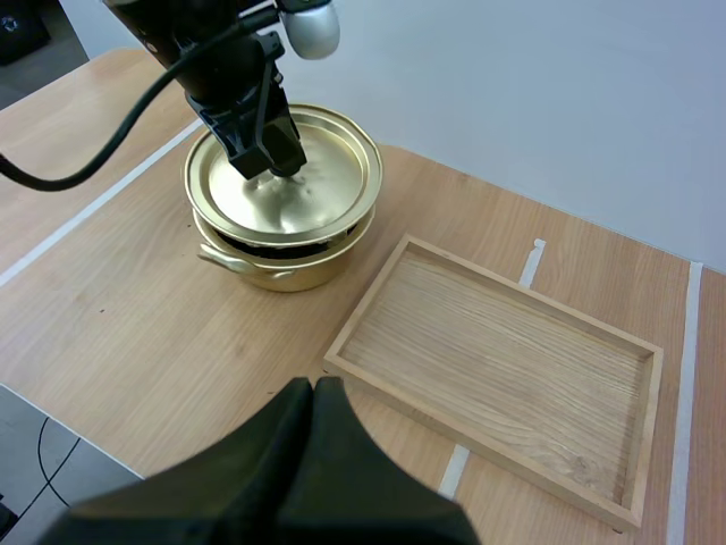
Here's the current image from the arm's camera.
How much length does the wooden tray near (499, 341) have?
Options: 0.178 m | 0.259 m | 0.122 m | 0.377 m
0.259 m
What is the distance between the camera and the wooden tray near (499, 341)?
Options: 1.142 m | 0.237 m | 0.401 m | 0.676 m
0.401 m
